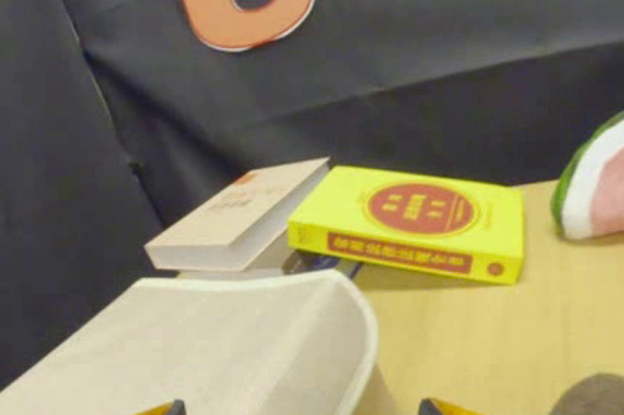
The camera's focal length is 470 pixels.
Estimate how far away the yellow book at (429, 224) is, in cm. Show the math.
Physical size ~ 25.6 cm
Opposite edges: (298, 206), (523, 238)
Size in the image = sqrt((523 - 298)**2 + (238 - 206)**2) = 227 px
Depth = focal length * physical size / size in the image = 470 * 25.6 / 227 = 53.0 cm
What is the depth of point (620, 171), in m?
0.426
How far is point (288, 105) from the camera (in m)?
0.909
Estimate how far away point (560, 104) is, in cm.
70.5
